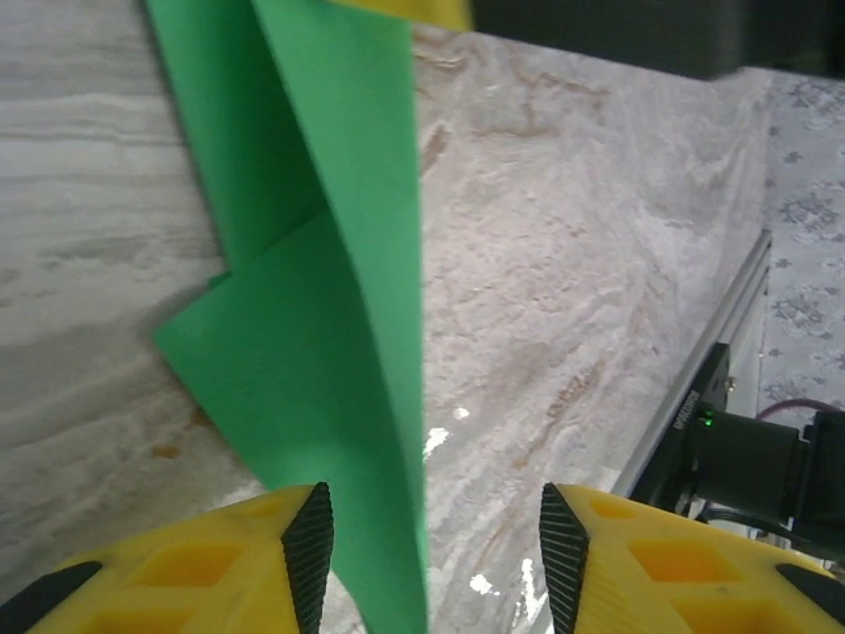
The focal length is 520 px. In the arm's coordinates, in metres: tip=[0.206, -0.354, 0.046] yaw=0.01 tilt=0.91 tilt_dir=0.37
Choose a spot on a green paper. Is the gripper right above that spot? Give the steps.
Green paper: pixel (297, 353)
Going straight down, the gripper lands at: (346, 473)
Offset right in the image ≈ -0.009 m
Offset up in the image ≈ 0.027 m
Image right, in the arm's axes = (cos(yaw), sin(yaw)) = (cos(0.01), sin(0.01)) = (1.000, 0.010)
Image up, in the arm's axes = (-sin(yaw), cos(yaw)) = (-0.010, 1.000)
Move = offset right · image right + offset up · image up = -0.009 · (1.000, 0.010) + 0.027 · (-0.010, 1.000) = (-0.009, 0.027) m
Target = tip + move = (0.206, -0.354) + (-0.009, 0.027) = (0.197, -0.327) m
Length of the move = √((-0.009)² + 0.027²) = 0.028 m
Lined up (within 0.02 m)? 0.028 ≥ 0.02, so no
